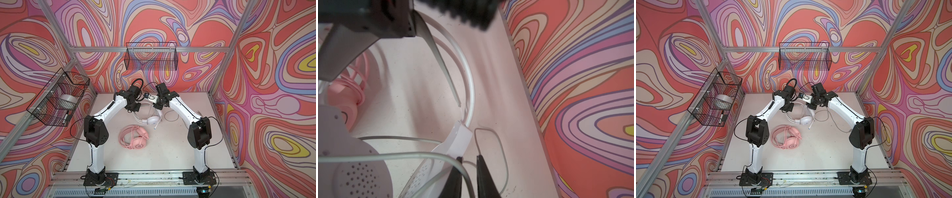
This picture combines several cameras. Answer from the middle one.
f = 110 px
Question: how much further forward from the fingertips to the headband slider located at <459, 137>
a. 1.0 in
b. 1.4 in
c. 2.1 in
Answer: b. 1.4 in

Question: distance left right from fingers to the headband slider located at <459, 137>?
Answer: 0.4 in left

